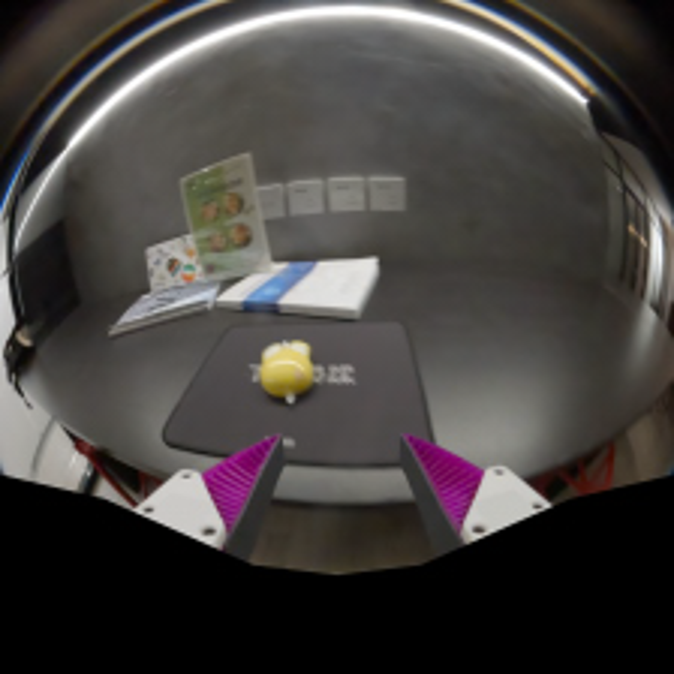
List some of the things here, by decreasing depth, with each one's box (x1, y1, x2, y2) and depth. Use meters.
white patterned card: [144, 235, 205, 292], 0.662 m
white wall socket: [259, 184, 286, 220], 0.609 m
white wall socket: [286, 181, 325, 217], 0.598 m
white wall socket: [328, 178, 367, 211], 0.590 m
white wall socket: [367, 178, 406, 211], 0.582 m
white paper stack: [108, 283, 220, 337], 0.559 m
magazine: [181, 153, 271, 280], 0.543 m
white paper stack: [217, 259, 379, 319], 0.501 m
black mouse pad: [162, 322, 433, 466], 0.287 m
yellow toy: [259, 340, 313, 403], 0.279 m

